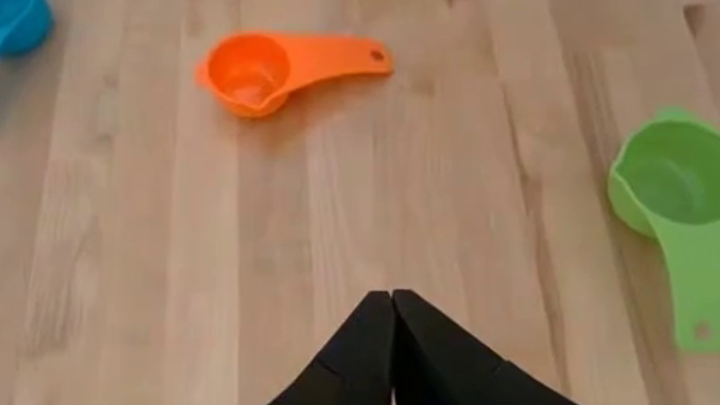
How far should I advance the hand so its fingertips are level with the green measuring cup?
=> 24.0 centimeters
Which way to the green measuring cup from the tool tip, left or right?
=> Right
